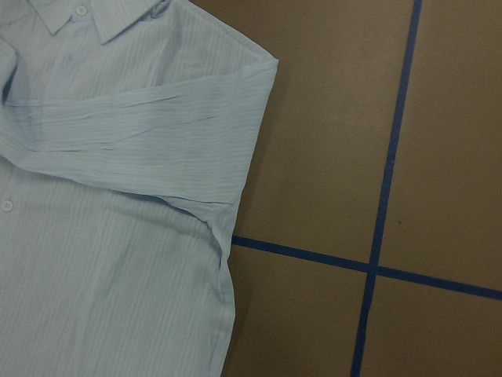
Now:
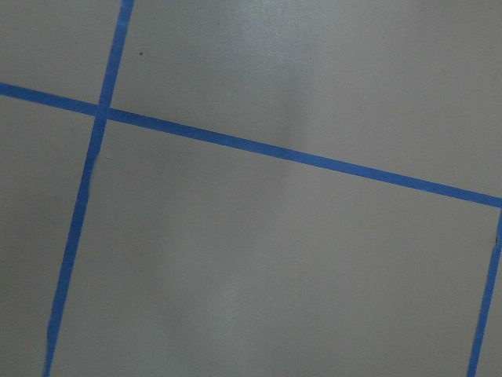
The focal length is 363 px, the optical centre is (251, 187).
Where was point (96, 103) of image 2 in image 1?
[368, 262]
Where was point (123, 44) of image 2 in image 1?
[385, 215]
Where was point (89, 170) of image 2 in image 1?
[365, 317]
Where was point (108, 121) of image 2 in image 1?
[377, 276]
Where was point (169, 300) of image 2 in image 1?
out of view
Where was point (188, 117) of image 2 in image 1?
[440, 271]
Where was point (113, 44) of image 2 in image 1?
[378, 215]
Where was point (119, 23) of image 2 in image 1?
[381, 199]
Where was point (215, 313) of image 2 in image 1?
out of view
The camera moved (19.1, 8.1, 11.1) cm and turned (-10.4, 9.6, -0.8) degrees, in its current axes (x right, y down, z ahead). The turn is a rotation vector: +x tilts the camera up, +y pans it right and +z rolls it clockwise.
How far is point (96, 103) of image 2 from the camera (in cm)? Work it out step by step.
Same point in image 1: (368, 262)
Lens distortion: small
Without the rotation = (368, 262) rotated by (10.4, -9.6, 0.8) degrees = (301, 195)
Shift in x = 301 - 96 = 205 px
Pixels from centre = 301 - 251 = 50 px
Depth = (focal length * move right - pixels from centre * move ahead) / shift = (363 * 19.1 - 50 * 11.1) / 205 = (6933.3 - 555) / 205 = 6378.3 / 205 = 31.1 cm
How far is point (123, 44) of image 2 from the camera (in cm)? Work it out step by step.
Same point in image 1: (385, 215)
Lens distortion: small
Without the rotation = (385, 215) rotated by (10.4, -9.6, 0.8) degrees = (319, 150)
Shift in x = 319 - 123 = 196 px
Pixels from centre = 319 - 251 = 68 px
Depth = (focal length * move right - pixels from centre * move ahead) / shift = (363 * 19.1 - 68 * 11.1) / 196 = (6933.3 - 754.8) / 196 = 6178.5 / 196 = 31.5 cm
